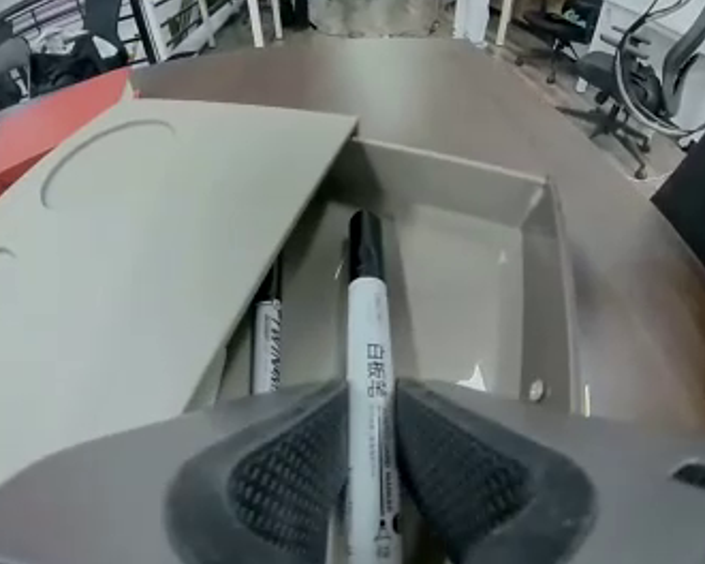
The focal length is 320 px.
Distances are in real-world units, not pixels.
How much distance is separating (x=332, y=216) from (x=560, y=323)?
0.116 metres

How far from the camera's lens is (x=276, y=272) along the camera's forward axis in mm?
139

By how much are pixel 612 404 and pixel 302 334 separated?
5.41 inches

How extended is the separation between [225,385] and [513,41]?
377.0 cm

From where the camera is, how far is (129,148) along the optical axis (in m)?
0.141

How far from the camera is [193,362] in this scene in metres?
0.082

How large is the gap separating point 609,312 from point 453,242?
0.090 metres

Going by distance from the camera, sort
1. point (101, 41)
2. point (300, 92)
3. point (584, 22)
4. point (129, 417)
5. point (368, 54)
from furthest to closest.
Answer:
point (584, 22) > point (101, 41) > point (368, 54) > point (300, 92) > point (129, 417)

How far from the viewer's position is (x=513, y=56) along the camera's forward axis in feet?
7.214

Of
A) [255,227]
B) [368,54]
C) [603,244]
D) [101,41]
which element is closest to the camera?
[255,227]

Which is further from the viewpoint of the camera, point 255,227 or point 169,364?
point 255,227

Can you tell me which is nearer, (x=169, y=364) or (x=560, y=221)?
(x=169, y=364)

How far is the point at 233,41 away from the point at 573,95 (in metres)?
3.189

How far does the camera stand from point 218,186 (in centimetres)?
12.0

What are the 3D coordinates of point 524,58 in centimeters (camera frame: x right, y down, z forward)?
(151.3, -190.7, 216.9)

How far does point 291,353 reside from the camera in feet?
0.417

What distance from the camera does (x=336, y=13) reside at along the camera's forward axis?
3137 millimetres

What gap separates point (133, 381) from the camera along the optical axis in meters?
0.078

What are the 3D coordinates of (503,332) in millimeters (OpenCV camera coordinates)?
(65, 23, 133)

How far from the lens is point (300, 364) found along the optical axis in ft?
0.408

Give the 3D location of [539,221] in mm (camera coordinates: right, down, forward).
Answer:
(89, -27, 137)

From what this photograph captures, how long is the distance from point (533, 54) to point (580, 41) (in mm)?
655
